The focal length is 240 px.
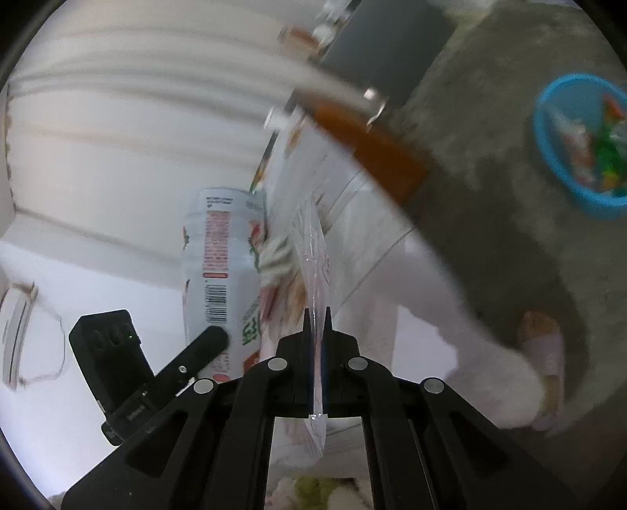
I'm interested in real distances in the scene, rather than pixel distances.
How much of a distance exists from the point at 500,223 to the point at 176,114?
125.9 cm

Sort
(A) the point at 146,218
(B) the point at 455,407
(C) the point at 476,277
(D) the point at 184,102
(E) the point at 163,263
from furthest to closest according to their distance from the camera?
(E) the point at 163,263 > (A) the point at 146,218 > (D) the point at 184,102 > (C) the point at 476,277 > (B) the point at 455,407

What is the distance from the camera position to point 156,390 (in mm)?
148

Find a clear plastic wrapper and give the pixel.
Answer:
(314,251)

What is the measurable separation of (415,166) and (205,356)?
74.2 centimetres

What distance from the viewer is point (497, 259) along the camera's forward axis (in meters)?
0.484

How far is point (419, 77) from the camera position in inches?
28.84

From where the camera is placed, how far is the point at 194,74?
0.691 meters

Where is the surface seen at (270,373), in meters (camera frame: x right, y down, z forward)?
(-0.015, 0.038, 0.076)

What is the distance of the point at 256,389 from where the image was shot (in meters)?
0.068

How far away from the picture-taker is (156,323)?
4.629ft

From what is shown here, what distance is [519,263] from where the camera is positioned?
0.429 m

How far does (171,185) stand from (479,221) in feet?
4.272

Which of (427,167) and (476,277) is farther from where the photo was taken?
(427,167)

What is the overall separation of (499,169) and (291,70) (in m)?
0.859

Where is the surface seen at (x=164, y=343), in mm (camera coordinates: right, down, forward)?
(-1118, 604, 1465)

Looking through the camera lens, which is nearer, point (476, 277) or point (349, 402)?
point (349, 402)

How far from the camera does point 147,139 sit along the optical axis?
0.826 m

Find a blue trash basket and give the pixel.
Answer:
(549, 153)
